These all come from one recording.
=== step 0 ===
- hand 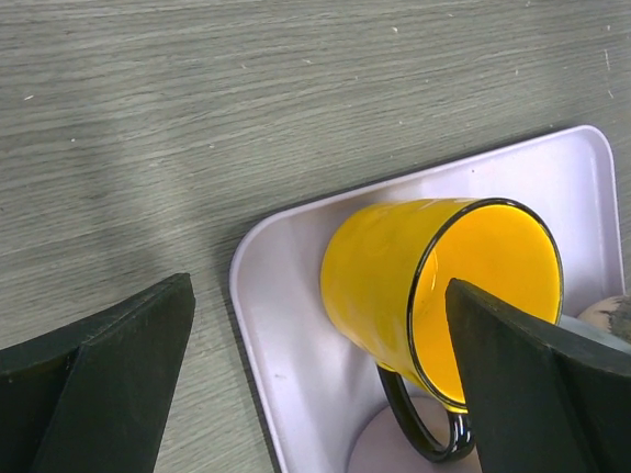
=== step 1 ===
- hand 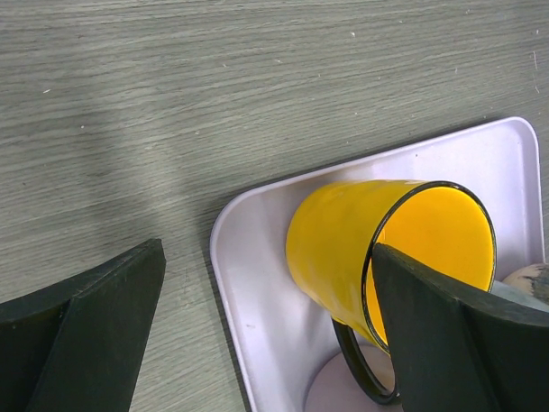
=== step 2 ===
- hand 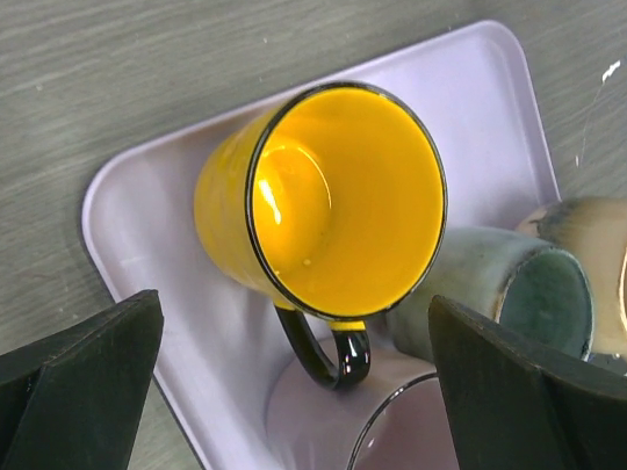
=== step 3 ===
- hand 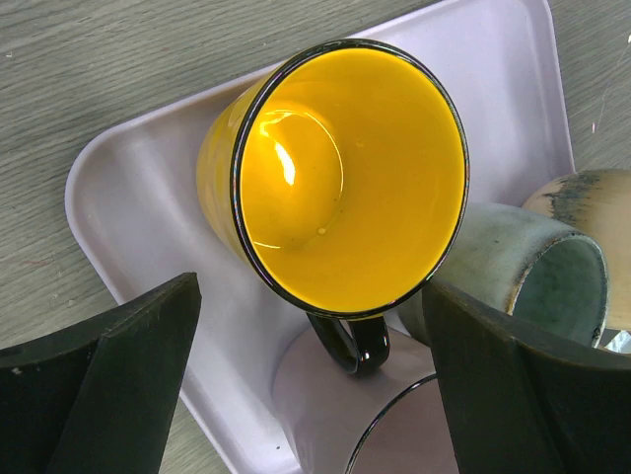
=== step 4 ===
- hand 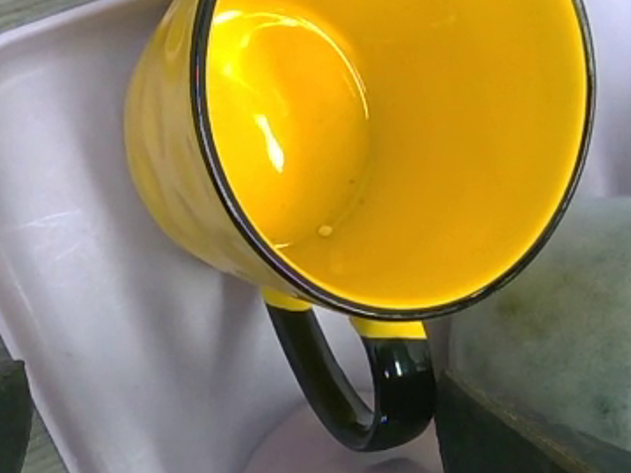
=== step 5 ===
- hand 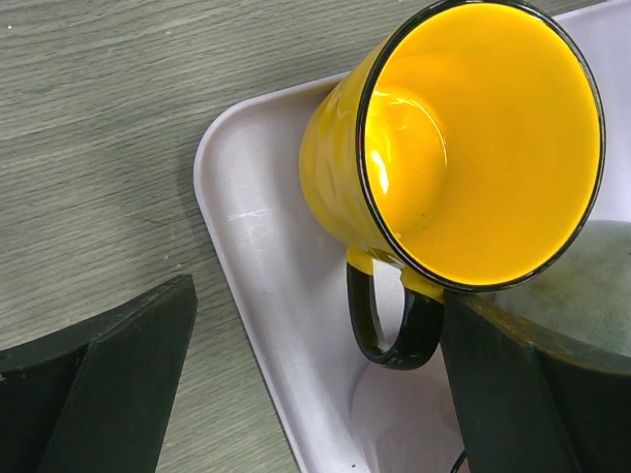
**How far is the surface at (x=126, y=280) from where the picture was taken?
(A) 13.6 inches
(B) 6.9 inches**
(B)

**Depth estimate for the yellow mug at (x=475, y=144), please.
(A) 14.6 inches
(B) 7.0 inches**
(B)

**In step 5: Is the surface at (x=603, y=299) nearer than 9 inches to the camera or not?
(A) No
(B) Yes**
(B)

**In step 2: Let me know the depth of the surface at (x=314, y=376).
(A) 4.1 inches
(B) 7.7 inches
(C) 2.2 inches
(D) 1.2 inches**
(B)

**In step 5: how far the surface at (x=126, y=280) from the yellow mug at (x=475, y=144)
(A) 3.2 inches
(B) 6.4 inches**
(B)

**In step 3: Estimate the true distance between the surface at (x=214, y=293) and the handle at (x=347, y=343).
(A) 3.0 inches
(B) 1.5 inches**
(A)

